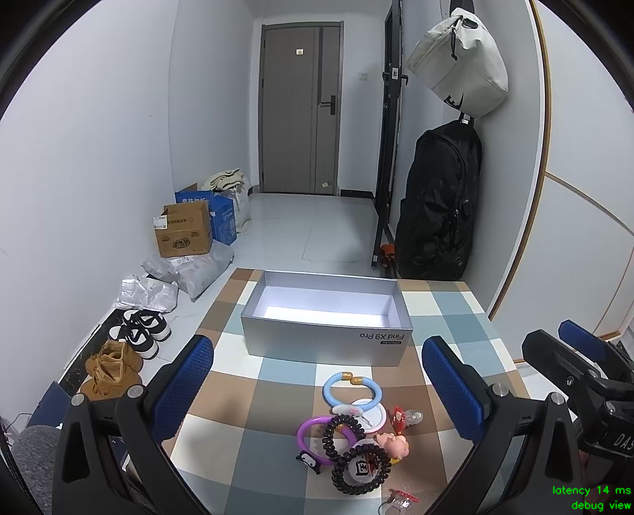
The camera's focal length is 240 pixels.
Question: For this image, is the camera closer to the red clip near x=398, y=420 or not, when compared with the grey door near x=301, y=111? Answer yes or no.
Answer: yes

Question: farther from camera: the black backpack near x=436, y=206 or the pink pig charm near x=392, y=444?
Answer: the black backpack

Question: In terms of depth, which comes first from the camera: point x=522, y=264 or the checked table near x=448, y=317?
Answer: the checked table near x=448, y=317

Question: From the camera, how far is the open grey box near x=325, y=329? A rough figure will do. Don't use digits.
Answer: twenty-four centimetres

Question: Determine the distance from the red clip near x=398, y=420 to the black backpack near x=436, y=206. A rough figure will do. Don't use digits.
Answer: forty-seven centimetres

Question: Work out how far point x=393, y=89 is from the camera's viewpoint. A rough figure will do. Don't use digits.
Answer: seventy-eight centimetres

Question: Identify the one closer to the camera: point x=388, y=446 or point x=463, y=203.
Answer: point x=388, y=446

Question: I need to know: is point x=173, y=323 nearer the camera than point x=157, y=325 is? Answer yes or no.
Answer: no

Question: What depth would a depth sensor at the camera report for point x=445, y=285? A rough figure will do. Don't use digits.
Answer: forty-one centimetres

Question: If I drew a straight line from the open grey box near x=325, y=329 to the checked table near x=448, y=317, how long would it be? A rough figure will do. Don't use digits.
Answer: twenty-two centimetres

